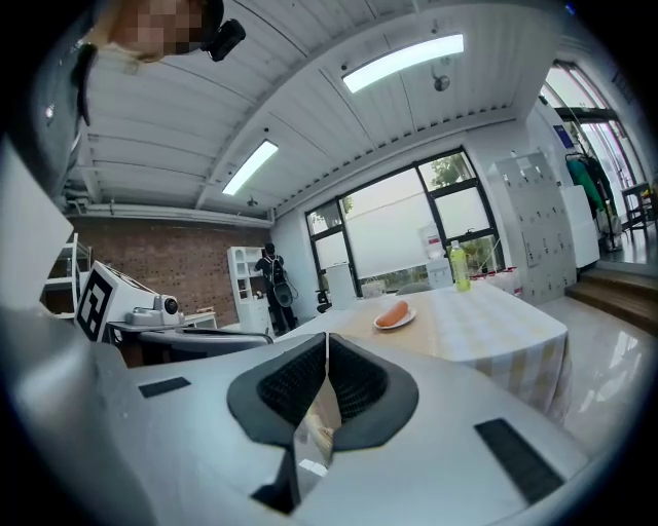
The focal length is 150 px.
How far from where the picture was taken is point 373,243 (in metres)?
2.854

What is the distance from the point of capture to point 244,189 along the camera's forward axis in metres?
2.622

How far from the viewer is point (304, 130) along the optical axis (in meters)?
1.711

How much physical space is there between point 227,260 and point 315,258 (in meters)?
1.911

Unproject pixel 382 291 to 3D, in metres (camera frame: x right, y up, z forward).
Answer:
(0.969, -0.574, 2.743)

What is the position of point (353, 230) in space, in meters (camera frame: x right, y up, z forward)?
(0.459, 0.595, 3.065)

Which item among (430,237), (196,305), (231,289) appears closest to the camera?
(430,237)

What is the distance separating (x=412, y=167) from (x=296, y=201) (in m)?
2.477

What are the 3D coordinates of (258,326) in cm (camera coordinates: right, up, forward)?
(-133.7, -123.4, 261.5)

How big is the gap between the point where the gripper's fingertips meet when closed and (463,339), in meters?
0.340

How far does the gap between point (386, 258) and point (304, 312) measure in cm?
214.4

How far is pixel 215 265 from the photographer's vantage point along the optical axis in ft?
8.868

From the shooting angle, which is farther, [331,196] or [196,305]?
[331,196]

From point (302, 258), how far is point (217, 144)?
2585mm

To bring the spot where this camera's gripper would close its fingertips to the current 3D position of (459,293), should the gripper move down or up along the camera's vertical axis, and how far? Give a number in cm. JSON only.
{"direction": "down", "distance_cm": 8.2}

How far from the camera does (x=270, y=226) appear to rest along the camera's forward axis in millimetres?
3857

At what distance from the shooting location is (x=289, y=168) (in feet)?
7.990

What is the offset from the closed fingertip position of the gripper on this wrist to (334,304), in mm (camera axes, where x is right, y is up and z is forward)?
(30, -187, 710)

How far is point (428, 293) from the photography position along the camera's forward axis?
2.156 ft

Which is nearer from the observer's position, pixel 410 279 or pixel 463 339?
pixel 463 339

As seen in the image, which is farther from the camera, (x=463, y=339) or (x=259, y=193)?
(x=259, y=193)

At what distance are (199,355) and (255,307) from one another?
9.916 ft

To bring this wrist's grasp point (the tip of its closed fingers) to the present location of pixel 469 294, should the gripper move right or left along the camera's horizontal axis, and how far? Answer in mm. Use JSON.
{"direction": "right", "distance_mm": 536}

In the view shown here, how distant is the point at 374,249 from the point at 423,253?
86.6 centimetres

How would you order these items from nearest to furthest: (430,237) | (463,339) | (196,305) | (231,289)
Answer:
(463,339) → (430,237) → (196,305) → (231,289)

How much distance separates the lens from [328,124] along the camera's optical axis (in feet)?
5.499

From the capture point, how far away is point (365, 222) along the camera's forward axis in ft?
9.603
